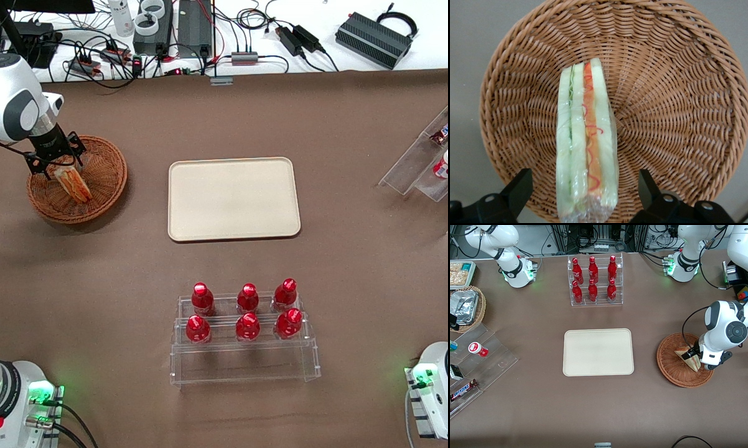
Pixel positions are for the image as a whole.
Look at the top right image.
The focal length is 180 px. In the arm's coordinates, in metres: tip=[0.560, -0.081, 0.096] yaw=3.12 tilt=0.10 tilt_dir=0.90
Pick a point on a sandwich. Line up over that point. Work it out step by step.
Sandwich: pixel (586, 149)
Going straight down, the gripper lands at: (586, 171)
Gap right in the image ≈ 0.000 m
Gap up in the image ≈ 0.024 m
Image right, in the arm's axes = (cos(yaw), sin(yaw)) = (cos(3.12), sin(3.12)) = (-1.000, 0.022)
Image up, in the arm's axes = (-sin(yaw), cos(yaw)) = (-0.022, -1.000)
Move = gap right · image right + gap up · image up = 0.000 · (-1.000, 0.022) + 0.024 · (-0.022, -1.000) = (-0.001, -0.024) m
Goal = tip + move = (0.560, -0.081) + (-0.001, -0.024) = (0.559, -0.105) m
Distance to move = √((-0.001)² + (-0.024)²) = 0.024 m
Lined up before moving (within 0.02 m)? 0.024 ≥ 0.02, so no
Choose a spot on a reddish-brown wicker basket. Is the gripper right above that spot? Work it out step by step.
Reddish-brown wicker basket: pixel (674, 92)
Going straight down, the gripper lands at: (586, 171)
Gap right in the image ≈ 0.100 m
Gap up in the image ≈ 0.060 m
Image right, in the arm's axes = (cos(yaw), sin(yaw)) = (cos(3.12), sin(3.12)) = (-1.000, 0.022)
Image up, in the arm's axes = (-sin(yaw), cos(yaw)) = (-0.022, -1.000)
Move = gap right · image right + gap up · image up = 0.100 · (-1.000, 0.022) + 0.060 · (-0.022, -1.000) = (-0.101, -0.058) m
Goal = tip + move = (0.560, -0.081) + (-0.101, -0.058) = (0.459, -0.139) m
Distance to move = √((-0.101)² + (-0.058)²) = 0.116 m
Lined up (within 0.02 m)? 0.116 ≥ 0.02, so no
